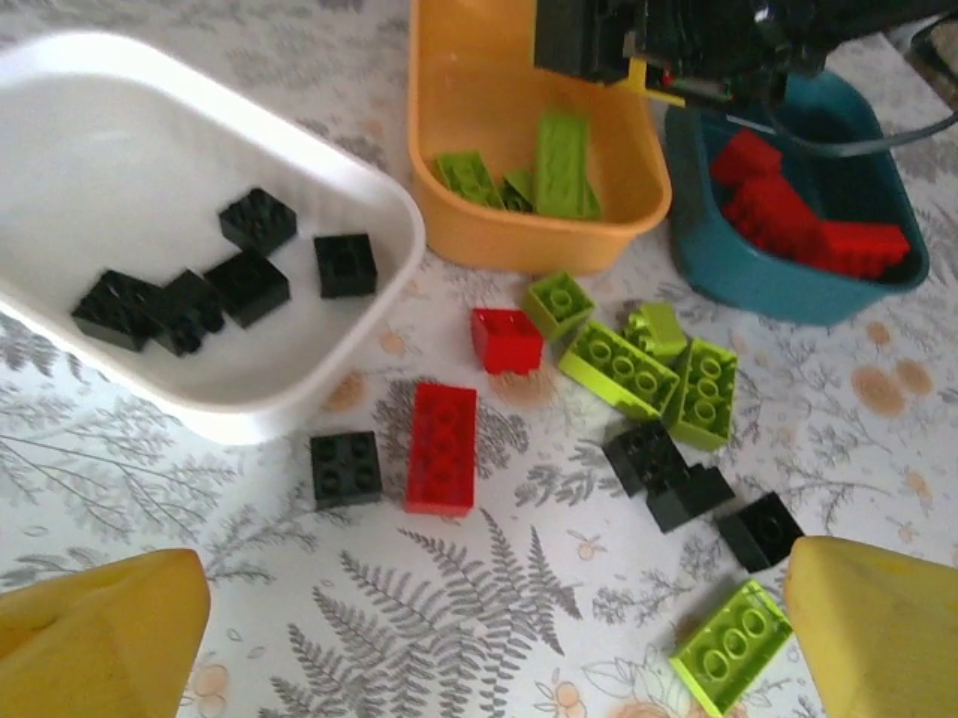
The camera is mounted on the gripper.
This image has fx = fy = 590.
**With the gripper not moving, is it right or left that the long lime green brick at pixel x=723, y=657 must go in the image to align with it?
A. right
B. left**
B.

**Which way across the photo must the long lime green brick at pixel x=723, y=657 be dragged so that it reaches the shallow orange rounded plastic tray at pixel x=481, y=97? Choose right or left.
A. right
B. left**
B.

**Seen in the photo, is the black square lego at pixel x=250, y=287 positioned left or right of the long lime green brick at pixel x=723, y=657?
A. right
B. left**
B.

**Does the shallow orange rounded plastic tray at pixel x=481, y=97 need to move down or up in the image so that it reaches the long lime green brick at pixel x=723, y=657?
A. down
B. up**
A.

